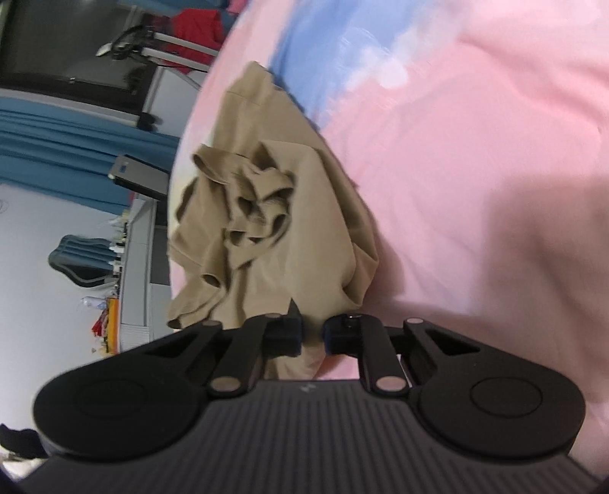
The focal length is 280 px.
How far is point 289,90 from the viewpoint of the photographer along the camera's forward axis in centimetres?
28.2

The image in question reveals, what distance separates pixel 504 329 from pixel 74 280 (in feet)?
6.357

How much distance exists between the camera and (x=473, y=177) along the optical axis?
11.7cm

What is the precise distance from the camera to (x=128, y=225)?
1436 mm

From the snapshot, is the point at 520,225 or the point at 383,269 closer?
the point at 520,225

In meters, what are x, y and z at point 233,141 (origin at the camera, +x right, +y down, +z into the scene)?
(-0.094, -0.118, 0.328)

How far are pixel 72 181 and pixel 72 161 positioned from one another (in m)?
0.169

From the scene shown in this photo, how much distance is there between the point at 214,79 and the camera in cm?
52.3

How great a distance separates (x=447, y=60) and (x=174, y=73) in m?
1.661

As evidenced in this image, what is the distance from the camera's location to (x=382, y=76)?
0.573 ft

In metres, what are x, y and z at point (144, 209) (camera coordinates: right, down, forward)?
(-1.046, -0.176, 1.573)

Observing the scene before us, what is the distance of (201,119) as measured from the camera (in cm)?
54.2

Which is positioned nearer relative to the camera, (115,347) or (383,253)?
(383,253)

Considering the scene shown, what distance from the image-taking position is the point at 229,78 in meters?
0.455

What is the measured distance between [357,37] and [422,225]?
0.601ft

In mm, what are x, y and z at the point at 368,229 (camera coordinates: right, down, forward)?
(35, -4, 162)

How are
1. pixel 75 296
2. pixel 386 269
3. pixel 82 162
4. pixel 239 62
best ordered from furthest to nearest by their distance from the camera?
pixel 82 162
pixel 75 296
pixel 239 62
pixel 386 269

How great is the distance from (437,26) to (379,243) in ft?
0.508

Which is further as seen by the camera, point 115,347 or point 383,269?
point 115,347

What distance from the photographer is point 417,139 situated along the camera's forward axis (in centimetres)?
14.7

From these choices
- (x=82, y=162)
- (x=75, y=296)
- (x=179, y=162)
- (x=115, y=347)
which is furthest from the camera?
(x=82, y=162)

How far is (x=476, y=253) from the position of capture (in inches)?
4.43

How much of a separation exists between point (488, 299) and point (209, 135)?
1.704 feet
